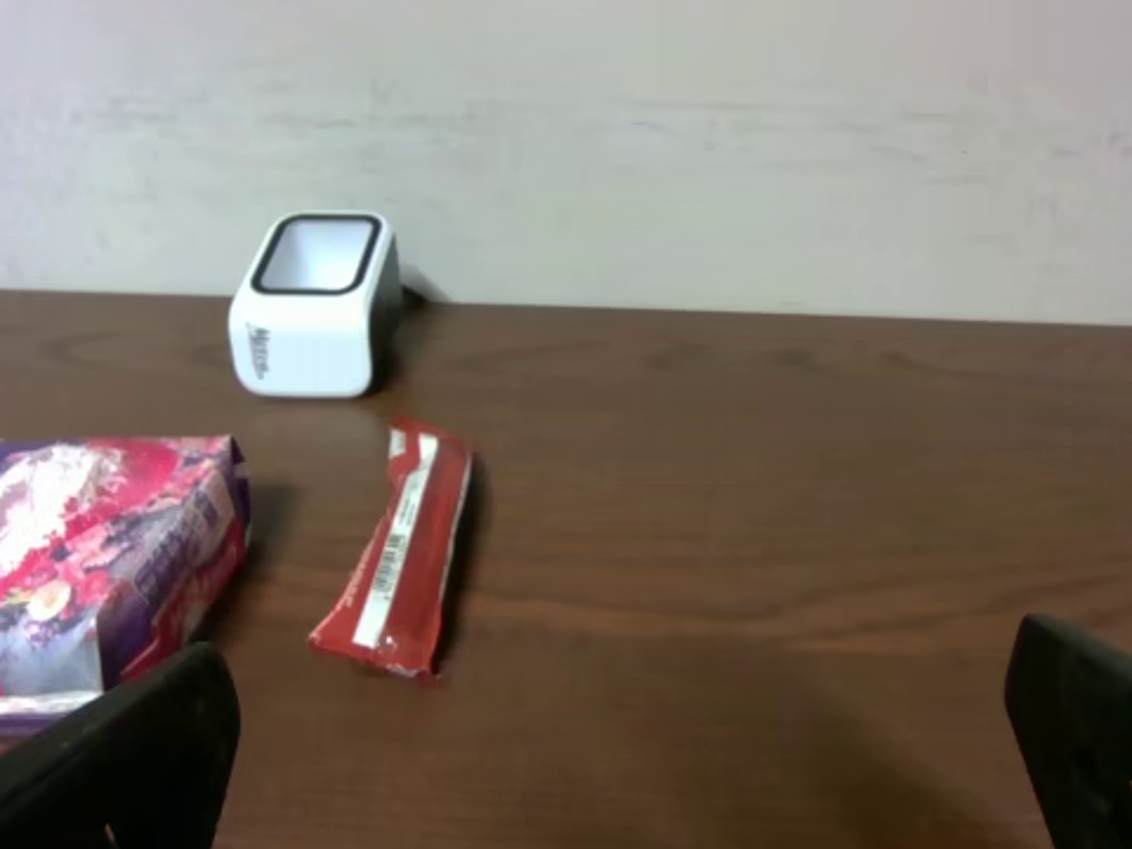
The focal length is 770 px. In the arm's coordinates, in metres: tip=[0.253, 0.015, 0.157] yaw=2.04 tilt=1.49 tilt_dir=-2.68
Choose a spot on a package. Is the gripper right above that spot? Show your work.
Package: pixel (383, 626)
Where the gripper would land: below the image
Gap right in the image ≈ -0.083 m
Gap up in the image ≈ 0.150 m
Image right, in the arm's axes = (cos(yaw), sin(yaw)) = (cos(2.04), sin(2.04)) = (-0.452, 0.892)
Image up, in the arm's axes = (-sin(yaw), cos(yaw)) = (-0.892, -0.452)
Move = gap right * image right + gap up * image up = -0.083 * (-0.452, 0.892) + 0.150 * (-0.892, -0.452) = (-0.096, -0.142) m
Target = tip + move = (0.253, 0.015) + (-0.096, -0.142) = (0.157, -0.127) m
Distance to move = sqrt((-0.096)^2 + (-0.142)^2) = 0.171 m
Lined up (within 0.02 m)? 0.171 >= 0.02, so no
